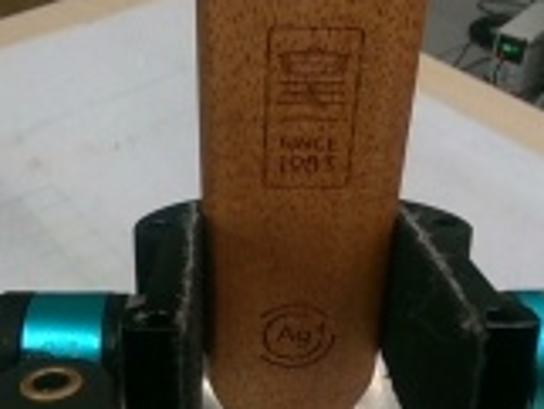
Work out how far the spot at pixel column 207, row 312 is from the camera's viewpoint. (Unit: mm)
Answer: about 95 mm
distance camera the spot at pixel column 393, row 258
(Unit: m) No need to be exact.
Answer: about 0.10 m
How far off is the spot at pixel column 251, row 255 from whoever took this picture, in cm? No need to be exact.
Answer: about 9 cm
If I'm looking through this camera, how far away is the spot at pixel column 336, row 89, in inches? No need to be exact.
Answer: about 3 in
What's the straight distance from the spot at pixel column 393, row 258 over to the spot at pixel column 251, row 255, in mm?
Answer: about 19 mm
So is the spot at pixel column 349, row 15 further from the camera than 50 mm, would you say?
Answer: yes
